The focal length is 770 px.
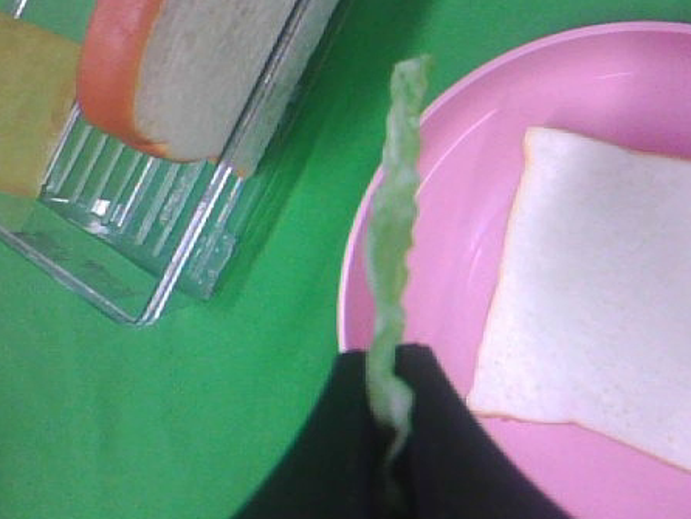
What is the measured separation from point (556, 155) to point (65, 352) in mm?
248

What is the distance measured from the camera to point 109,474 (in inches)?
14.52

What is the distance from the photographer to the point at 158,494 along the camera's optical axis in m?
0.358

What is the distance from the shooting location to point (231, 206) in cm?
34.8

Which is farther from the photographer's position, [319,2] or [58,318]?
[58,318]

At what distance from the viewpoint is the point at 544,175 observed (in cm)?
27.4

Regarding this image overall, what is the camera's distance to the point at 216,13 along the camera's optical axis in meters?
0.239

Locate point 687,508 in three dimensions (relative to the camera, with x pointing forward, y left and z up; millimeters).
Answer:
(273, -118, -86)

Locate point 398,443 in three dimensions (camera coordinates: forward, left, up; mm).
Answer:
(100, -7, -23)

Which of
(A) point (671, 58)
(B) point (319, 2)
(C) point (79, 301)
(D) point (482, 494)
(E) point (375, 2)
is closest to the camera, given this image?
(D) point (482, 494)

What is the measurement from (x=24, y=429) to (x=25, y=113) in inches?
5.95

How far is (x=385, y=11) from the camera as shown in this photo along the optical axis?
327 mm

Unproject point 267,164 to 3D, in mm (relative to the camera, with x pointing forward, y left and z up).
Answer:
(345, 35, 42)

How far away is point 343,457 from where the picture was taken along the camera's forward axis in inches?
3.45

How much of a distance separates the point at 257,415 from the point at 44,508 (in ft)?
0.396

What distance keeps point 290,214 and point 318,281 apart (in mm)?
32

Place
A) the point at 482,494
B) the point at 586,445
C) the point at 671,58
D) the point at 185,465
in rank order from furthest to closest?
the point at 185,465, the point at 586,445, the point at 671,58, the point at 482,494

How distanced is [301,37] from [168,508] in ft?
0.700

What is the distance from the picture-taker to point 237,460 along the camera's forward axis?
345 mm

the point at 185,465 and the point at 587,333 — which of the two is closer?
the point at 587,333

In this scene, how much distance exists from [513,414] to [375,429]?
0.188 meters

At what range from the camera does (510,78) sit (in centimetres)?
28.4

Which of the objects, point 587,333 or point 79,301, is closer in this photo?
point 587,333
